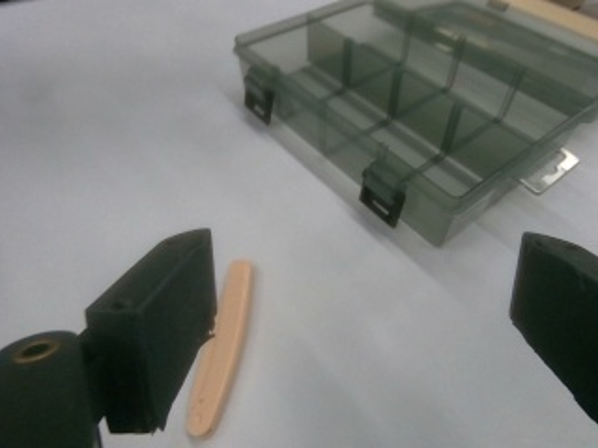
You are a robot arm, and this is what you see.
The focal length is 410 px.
Along the camera's depth axis, how much farther is the spot at 170,215 than the stick at 223,344 (centimeters)? -> 5.6 centimeters
What's farther from the viewpoint: the spot at 329,182 or the spot at 255,301? -> the spot at 329,182
How far is the box at 436,103 from me, looking through this camera (centimeters)? -> 24.3 centimeters
Which sits further from the lens, the spot at 563,264 or the spot at 329,206? -> the spot at 329,206
Checking: how far is the spot at 118,254 from my camera right now (centimeters)? -> 22.2 centimeters
How far is the spot at 438,215 from me, looking through this camera (centimeters)? -> 19.5 centimeters
